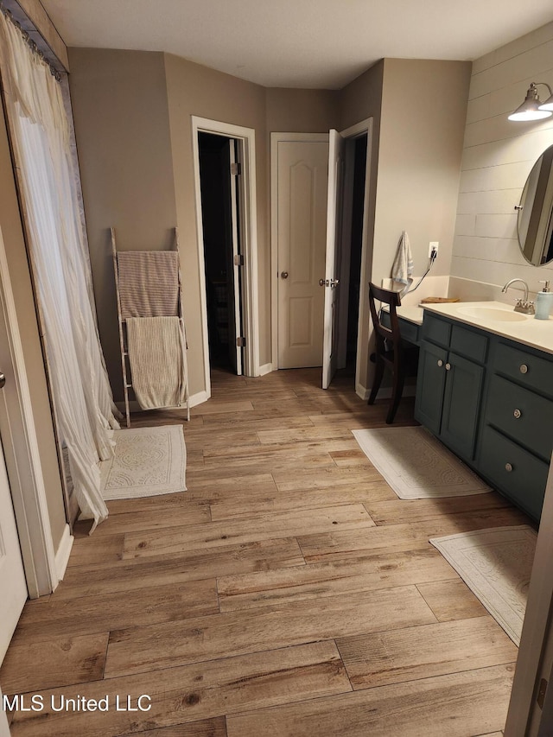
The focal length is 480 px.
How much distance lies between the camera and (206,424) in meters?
3.57

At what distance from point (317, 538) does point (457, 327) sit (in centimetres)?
145

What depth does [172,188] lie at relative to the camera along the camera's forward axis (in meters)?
3.43

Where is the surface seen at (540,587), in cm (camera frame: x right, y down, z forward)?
(56, 47, 102)

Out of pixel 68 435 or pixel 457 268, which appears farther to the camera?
pixel 457 268

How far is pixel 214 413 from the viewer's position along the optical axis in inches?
149

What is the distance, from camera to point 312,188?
4.43 meters

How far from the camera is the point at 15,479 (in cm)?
177

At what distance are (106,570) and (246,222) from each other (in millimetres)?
3059

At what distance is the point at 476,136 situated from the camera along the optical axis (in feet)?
11.0

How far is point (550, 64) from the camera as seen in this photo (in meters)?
2.68

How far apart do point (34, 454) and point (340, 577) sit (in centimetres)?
133

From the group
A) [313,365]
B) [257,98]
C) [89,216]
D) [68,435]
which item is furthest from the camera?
[313,365]

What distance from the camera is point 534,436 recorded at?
2.24 metres

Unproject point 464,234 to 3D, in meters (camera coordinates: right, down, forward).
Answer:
(1.40, -0.99, 3.56)

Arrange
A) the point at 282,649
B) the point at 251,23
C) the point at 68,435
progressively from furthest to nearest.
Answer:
the point at 251,23, the point at 68,435, the point at 282,649

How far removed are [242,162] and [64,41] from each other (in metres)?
1.53

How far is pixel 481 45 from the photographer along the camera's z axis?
9.93ft

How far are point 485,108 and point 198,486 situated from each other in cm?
310

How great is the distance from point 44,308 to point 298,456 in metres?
1.72

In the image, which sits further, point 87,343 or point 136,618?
point 87,343

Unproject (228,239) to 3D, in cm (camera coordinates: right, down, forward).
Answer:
(-45, -121, 450)

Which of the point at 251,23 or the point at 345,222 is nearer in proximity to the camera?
the point at 251,23
